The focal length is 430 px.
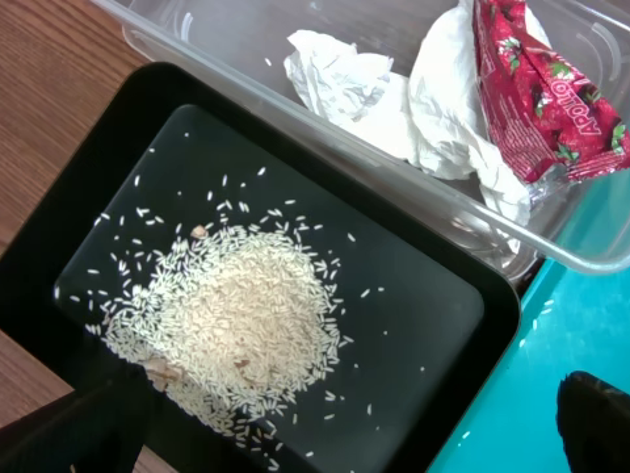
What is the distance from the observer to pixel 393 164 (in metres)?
0.17

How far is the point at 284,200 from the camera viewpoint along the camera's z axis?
282 millimetres

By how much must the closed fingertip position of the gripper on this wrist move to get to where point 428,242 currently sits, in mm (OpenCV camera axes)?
(60, -30, 157)

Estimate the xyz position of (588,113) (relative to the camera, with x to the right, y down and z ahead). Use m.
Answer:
(0.130, -0.058, 0.189)

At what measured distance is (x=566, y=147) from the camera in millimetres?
195

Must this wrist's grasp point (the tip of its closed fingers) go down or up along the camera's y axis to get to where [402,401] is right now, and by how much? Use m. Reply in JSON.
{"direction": "down", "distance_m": 0.067}

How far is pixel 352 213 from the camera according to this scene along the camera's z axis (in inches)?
10.76

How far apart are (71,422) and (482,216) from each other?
5.77 inches

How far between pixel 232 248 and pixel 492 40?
196 millimetres

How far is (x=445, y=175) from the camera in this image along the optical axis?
0.798 ft

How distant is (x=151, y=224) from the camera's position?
0.30 meters

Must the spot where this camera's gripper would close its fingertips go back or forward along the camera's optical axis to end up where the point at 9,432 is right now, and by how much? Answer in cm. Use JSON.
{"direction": "back", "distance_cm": 2.8}

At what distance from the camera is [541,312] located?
0.24 meters

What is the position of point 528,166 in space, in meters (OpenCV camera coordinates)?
(0.106, -0.035, 0.201)

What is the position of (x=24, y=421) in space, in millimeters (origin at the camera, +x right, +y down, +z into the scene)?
(-45, 29, 71)

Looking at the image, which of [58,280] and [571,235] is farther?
[58,280]

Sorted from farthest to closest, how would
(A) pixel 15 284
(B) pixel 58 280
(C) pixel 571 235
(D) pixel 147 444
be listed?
(B) pixel 58 280, (A) pixel 15 284, (D) pixel 147 444, (C) pixel 571 235

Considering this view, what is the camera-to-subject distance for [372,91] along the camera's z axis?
0.21 metres

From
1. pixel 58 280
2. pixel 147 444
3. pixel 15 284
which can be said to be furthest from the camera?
pixel 58 280

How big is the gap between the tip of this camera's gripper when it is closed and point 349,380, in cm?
17.7

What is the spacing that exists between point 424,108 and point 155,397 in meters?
0.24

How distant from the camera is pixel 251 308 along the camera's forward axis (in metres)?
0.27

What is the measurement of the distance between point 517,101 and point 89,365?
11.69 inches

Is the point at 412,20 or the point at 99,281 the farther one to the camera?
the point at 99,281

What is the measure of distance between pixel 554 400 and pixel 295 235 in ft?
0.61

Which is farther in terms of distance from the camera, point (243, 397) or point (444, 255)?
point (243, 397)

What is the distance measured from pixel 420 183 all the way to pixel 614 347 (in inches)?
6.78
